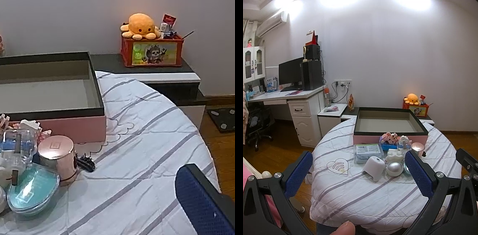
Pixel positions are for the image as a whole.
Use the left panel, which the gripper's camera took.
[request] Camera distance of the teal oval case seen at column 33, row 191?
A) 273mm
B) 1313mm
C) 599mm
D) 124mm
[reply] A
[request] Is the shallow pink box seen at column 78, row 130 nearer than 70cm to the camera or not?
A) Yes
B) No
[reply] A
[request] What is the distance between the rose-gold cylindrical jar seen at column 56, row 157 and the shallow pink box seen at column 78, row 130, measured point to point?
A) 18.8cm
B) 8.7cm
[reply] B
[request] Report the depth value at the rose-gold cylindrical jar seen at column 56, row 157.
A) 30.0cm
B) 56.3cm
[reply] A
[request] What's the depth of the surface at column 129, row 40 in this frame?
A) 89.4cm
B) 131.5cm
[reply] B
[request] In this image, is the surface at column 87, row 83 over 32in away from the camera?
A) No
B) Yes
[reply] A
